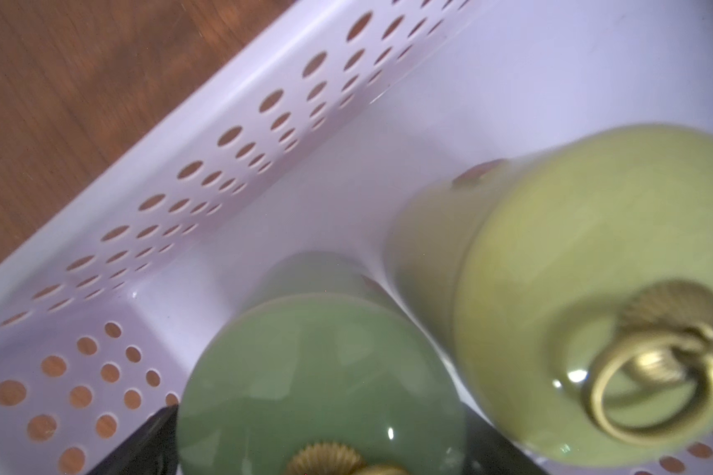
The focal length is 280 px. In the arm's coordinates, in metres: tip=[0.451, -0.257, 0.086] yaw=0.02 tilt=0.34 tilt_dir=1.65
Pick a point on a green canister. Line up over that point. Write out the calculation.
Green canister: at (311, 370)
Going straight down, the gripper lands at: (318, 333)
Offset right in the image ≈ 0.000 m
Offset up in the image ≈ 0.028 m (measured parallel to the ground, though from here the point appears below the landing spot)
Image right, in the arm's axes = (cos(yaw), sin(yaw)) = (cos(0.02), sin(0.02)) = (1.000, 0.020)
Image up, in the arm's axes = (-sin(yaw), cos(yaw)) = (-0.020, 1.000)
Move = offset right × image right + offset up × image up = 0.000 × (1.000, 0.020) + 0.028 × (-0.020, 1.000) = (-0.001, 0.028) m
Target = tip + move = (0.451, -0.257) + (-0.001, 0.028) = (0.450, -0.229) m
Length of the move = √((-0.001)² + 0.028²) = 0.028 m
Lined up before the move (within 0.02 m)? 0.028 ≥ 0.02, so no
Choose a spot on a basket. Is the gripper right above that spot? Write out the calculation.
Basket: at (182, 172)
Going straight down, the gripper lands at: (318, 333)
Offset right in the image ≈ -0.040 m
Offset up in the image ≈ 0.075 m
Image right, in the arm's axes = (cos(yaw), sin(yaw)) = (cos(0.02), sin(0.02)) = (1.000, 0.020)
Image up, in the arm's axes = (-sin(yaw), cos(yaw)) = (-0.020, 1.000)
Move = offset right × image right + offset up × image up = -0.040 × (1.000, 0.020) + 0.075 × (-0.020, 1.000) = (-0.042, 0.074) m
Target = tip + move = (0.451, -0.257) + (-0.042, 0.074) = (0.409, -0.183) m
Length of the move = √((-0.042)² + 0.074²) = 0.085 m
Lined up (within 0.02 m)? 0.085 ≥ 0.02, so no
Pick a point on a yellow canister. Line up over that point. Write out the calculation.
Yellow canister: at (569, 258)
Going straight down, the gripper lands at: (318, 333)
Offset right in the image ≈ 0.057 m
Offset up in the image ≈ 0.054 m
Image right, in the arm's axes = (cos(yaw), sin(yaw)) = (cos(0.02), sin(0.02)) = (1.000, 0.020)
Image up, in the arm's axes = (-sin(yaw), cos(yaw)) = (-0.020, 1.000)
Move = offset right × image right + offset up × image up = 0.057 × (1.000, 0.020) + 0.054 × (-0.020, 1.000) = (0.056, 0.055) m
Target = tip + move = (0.451, -0.257) + (0.056, 0.055) = (0.507, -0.202) m
Length of the move = √(0.056² + 0.055²) = 0.078 m
Lined up before the move (within 0.02 m)? 0.078 ≥ 0.02, so no
